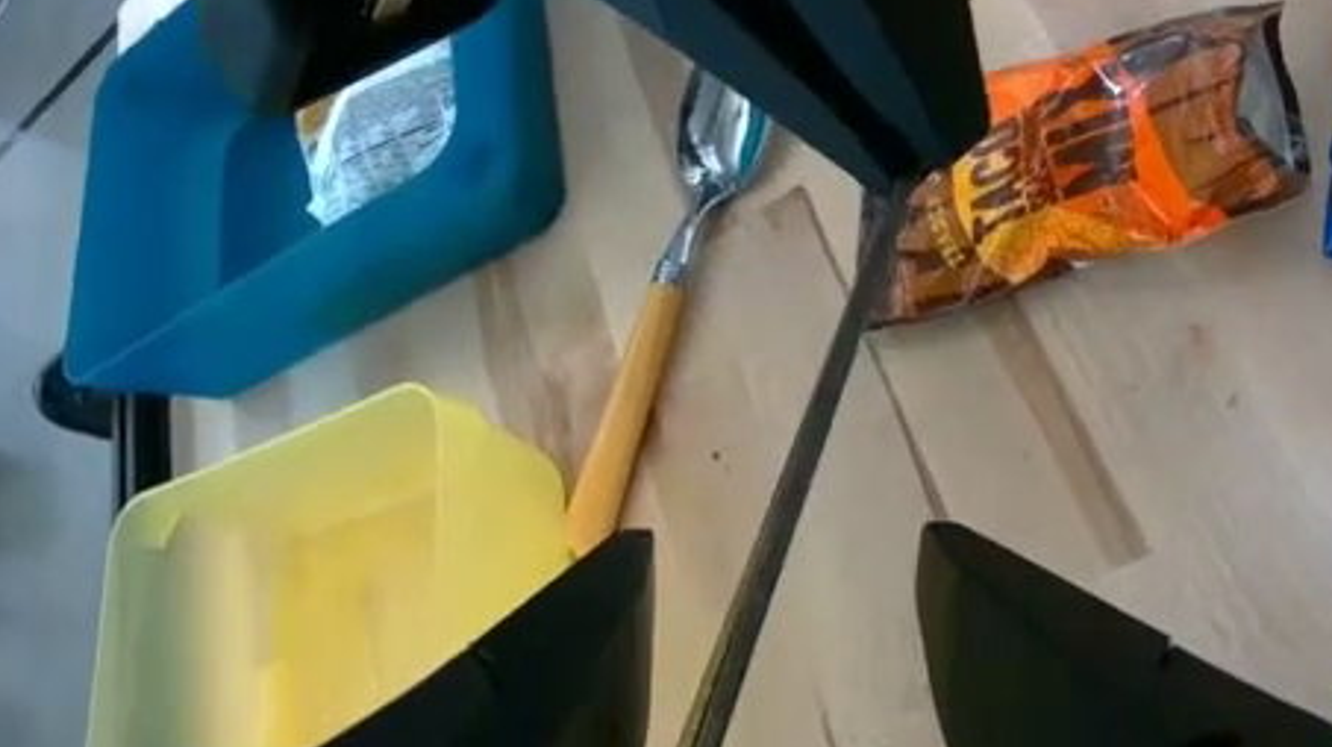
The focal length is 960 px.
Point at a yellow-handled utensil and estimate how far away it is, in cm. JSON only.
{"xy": [724, 124], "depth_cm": 32.9}
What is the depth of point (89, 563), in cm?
220.7
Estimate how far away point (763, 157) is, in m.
0.331
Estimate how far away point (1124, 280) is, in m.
0.258
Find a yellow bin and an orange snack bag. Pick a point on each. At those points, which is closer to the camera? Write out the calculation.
Yellow bin: pixel (319, 566), depth ≈ 40.7 cm
Orange snack bag: pixel (1142, 148), depth ≈ 24.2 cm
Depths: 24.2 < 40.7
Closer: orange snack bag
